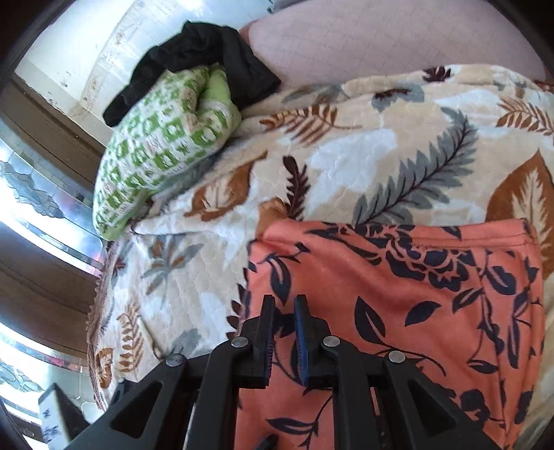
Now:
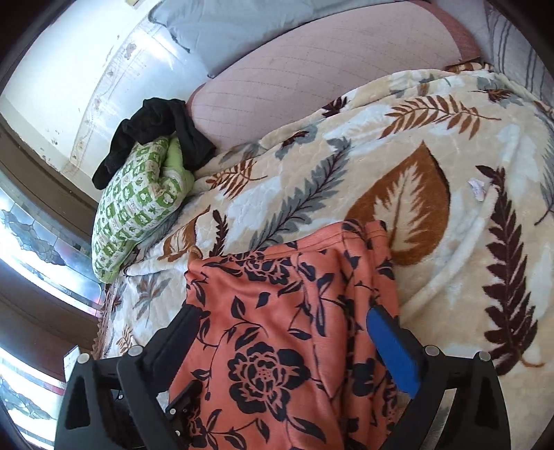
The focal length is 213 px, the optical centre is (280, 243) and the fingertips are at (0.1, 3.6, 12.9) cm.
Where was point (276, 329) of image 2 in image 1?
[454, 361]
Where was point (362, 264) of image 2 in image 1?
[539, 278]
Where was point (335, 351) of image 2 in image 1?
[519, 384]
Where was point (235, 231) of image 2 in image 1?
[324, 189]
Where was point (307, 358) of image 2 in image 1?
[491, 397]
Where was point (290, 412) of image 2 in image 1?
out of view
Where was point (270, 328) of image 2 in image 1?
[446, 360]
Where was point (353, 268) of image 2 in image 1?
[529, 280]
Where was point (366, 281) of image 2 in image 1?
[540, 299]
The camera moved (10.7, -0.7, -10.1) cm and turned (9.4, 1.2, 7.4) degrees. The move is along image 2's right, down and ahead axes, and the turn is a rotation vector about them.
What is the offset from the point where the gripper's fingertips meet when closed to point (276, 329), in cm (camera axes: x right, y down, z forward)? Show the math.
Same point in image 1: (454, 361)
Lens distortion: too large to triangulate
Depth ≈ 16.5 cm
Right of the camera ≈ -0.3 cm
Down from the camera ≈ 7.0 cm
From the fingertips = (right, down, depth) − fingertips = (-0.3, 7.0, 16.5) − (0.1, 3.6, 12.9) = (-0.4, 3.4, 3.6) cm
Between the fingers? no
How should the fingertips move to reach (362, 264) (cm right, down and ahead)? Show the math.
Same point in image 1: (539, 278)
Lens distortion: too large to triangulate
Depth ≈ 15.5 cm
Right of the camera ≈ 6.3 cm
Down from the camera ≈ 1.6 cm
From the fingertips = (right, down, depth) − fingertips = (6.3, 1.6, 15.5) − (0.1, 3.6, 12.9) = (6.2, -2.0, 2.6) cm
Between the fingers? no
